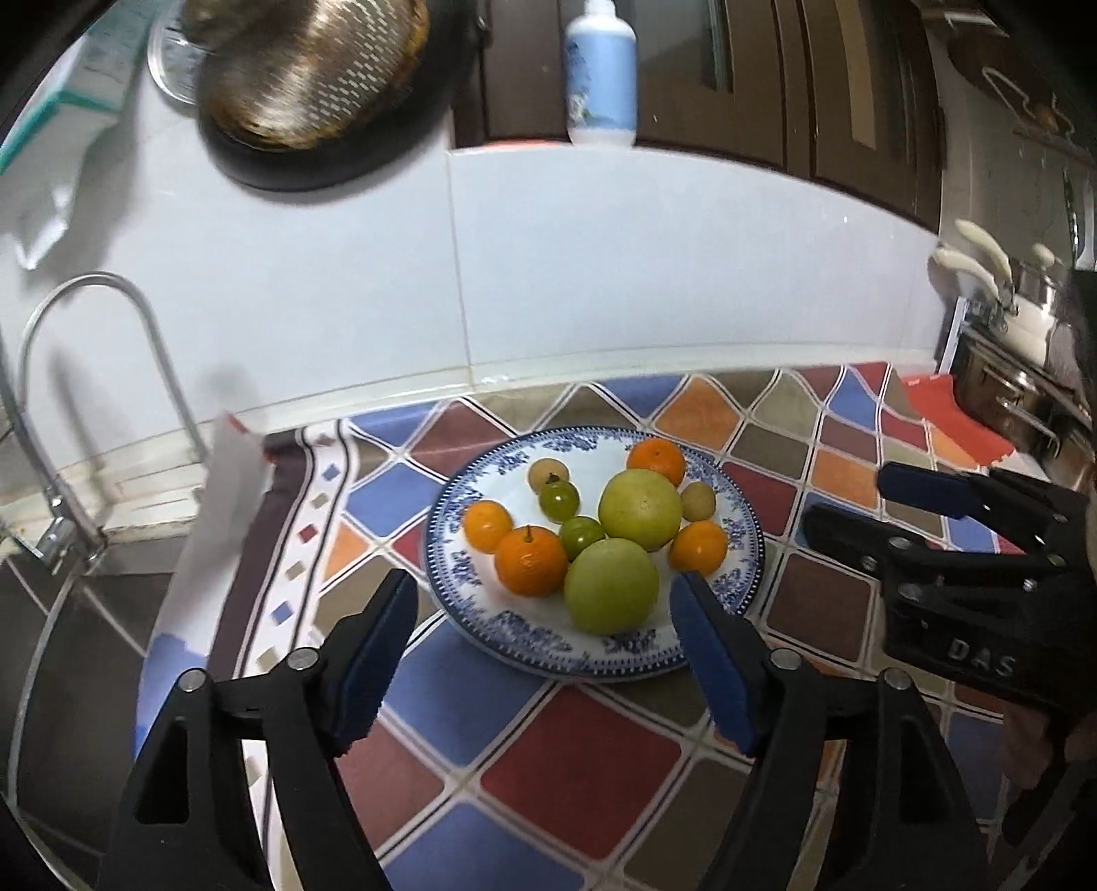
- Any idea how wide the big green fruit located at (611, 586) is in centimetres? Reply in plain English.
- About 4.8 cm, judging by the image.
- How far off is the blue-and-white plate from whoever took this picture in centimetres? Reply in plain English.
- The blue-and-white plate sits about 20.6 cm away.
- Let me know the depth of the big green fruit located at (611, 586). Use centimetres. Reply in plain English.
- It's about 19.4 cm away.
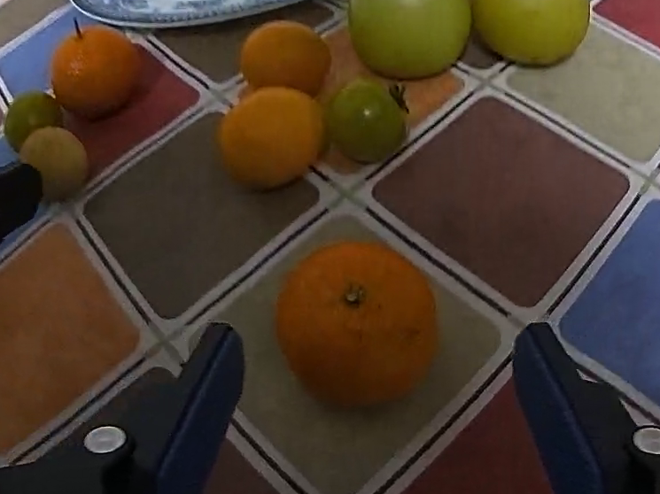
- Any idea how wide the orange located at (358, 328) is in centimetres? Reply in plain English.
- About 4.0 cm, judging by the image.
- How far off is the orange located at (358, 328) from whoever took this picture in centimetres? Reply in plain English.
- The orange located at (358, 328) sits about 12.1 cm away.
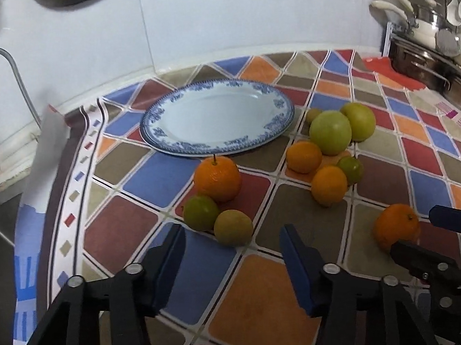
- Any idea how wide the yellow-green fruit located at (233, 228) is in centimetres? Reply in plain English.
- About 2.8 cm, judging by the image.
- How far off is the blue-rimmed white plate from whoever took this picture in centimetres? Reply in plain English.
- The blue-rimmed white plate sits about 28.8 cm away.
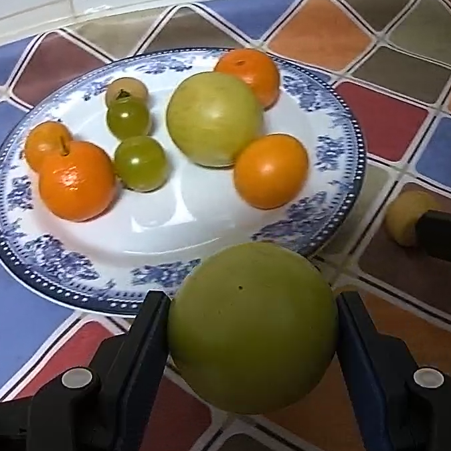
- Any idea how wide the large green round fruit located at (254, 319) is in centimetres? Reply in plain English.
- About 4.3 cm, judging by the image.
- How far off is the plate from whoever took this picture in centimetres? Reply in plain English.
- The plate sits about 17.2 cm away.
